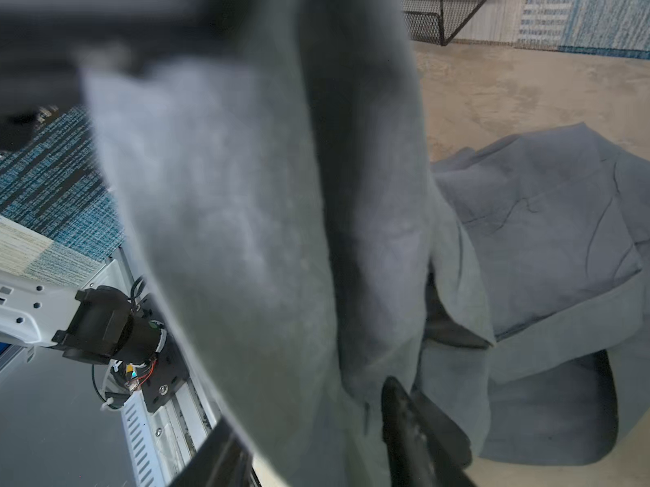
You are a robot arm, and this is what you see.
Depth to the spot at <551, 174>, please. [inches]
The depth is 10.1 in.
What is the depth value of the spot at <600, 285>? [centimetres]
Approximately 24.0 cm.
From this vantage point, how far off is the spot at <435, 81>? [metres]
0.509 m, roughly.
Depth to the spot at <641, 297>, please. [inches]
Looks like 9.4 in.
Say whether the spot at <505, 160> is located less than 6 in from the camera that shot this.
No
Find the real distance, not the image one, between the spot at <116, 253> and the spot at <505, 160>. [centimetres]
That's roughly 76.9 cm.
